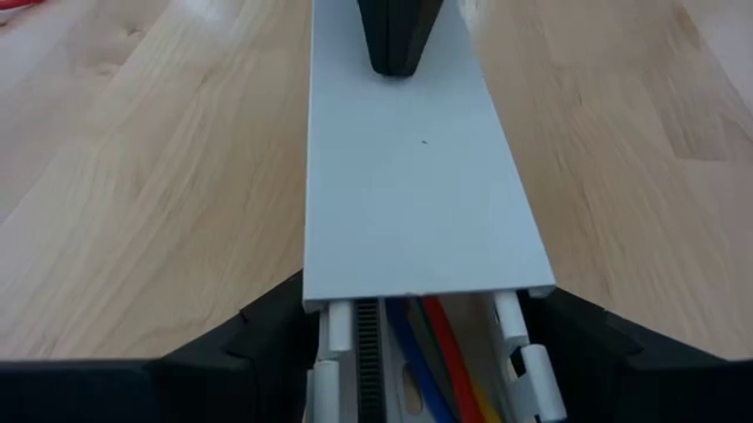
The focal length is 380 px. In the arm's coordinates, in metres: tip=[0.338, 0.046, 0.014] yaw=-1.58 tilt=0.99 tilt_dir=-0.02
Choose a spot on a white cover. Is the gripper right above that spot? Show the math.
White cover: pixel (417, 176)
Spot straight below the gripper: (414, 281)
Error right in the image ≈ -0.001 m
Error up in the image ≈ 0.011 m
Image right, in the arm's axes = (cos(yaw), sin(yaw)) = (cos(-1.58), sin(-1.58)) = (-0.009, -1.000)
Image up, in the arm's axes = (-sin(yaw), cos(yaw)) = (1.000, -0.009)
Move = error right × image right + error up × image up = -0.001 × (-0.009, -1.000) + 0.011 × (1.000, -0.009) = (0.011, 0.001) m
Target = tip + move = (0.338, 0.046) + (0.011, 0.001) = (0.349, 0.047) m
Distance to move = √(0.011² + 0.001²) = 0.011 m
Lined up (within 0.02 m)? 0.011 < 0.02, so yes
